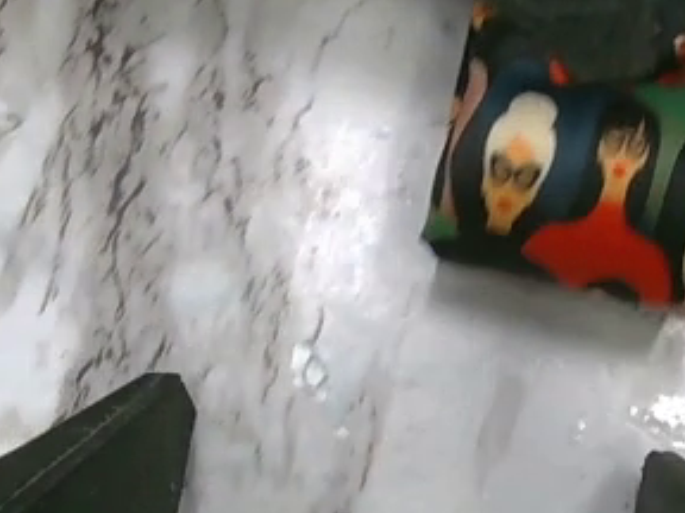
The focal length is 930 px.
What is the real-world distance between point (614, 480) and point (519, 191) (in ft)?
0.168

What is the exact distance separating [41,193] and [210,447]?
0.053 metres

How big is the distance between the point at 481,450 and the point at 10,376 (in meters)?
0.078

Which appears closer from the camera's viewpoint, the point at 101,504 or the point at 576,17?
the point at 101,504

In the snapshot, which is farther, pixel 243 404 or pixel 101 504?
pixel 243 404

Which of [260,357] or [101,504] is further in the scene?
[260,357]

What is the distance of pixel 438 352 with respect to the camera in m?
0.155

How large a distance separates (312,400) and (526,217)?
47mm

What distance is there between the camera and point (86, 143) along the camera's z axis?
169mm

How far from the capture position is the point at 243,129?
0.551 feet

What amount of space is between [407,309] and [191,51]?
0.060 metres

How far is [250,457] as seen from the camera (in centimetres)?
15.2

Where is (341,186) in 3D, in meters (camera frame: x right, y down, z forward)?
(0.000, -0.012, 0.164)

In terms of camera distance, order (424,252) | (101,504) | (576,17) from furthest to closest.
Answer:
(424,252), (576,17), (101,504)

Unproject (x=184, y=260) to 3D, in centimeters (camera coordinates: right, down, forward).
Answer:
(-2.6, 0.1, 16.2)

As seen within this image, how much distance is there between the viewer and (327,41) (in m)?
0.172

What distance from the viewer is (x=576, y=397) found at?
152 millimetres

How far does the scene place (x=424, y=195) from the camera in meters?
0.163

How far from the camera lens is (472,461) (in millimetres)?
150

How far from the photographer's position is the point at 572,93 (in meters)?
0.138

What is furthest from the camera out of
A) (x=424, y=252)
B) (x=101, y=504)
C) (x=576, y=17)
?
(x=424, y=252)

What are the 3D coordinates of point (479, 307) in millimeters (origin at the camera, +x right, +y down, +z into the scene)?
(23, 9, 157)

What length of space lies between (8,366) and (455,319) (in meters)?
0.074
